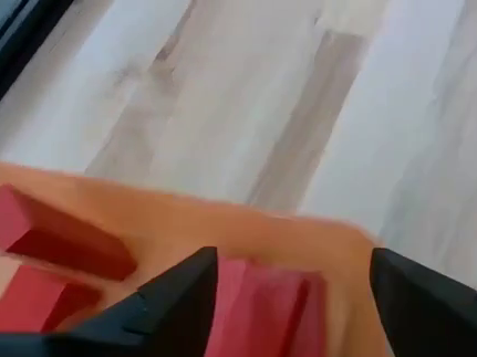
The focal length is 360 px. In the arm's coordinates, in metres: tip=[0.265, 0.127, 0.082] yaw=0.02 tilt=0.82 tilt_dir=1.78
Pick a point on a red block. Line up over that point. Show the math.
Red block: pixel (35, 231)
Spot straight below the gripper: (310, 294)
Gap right in the picture ~ -0.094 m
Gap up in the picture ~ 0.016 m
Picture right, in the arm's axes = (cos(yaw), sin(yaw)) = (cos(0.02), sin(0.02)) = (1.000, 0.020)
Picture up, in the arm's axes = (-sin(yaw), cos(yaw)) = (-0.020, 1.000)
Move = gap right * picture right + gap up * picture up = -0.094 * (1.000, 0.020) + 0.016 * (-0.020, 1.000) = (-0.094, 0.014) m
Goal = tip + move = (0.265, 0.127) + (-0.094, 0.014) = (0.171, 0.141) m
Length of the move = sqrt((-0.094)**2 + 0.014**2) = 0.095 m
Lined up already (within 0.02 m)? 0.095 >= 0.02, so no
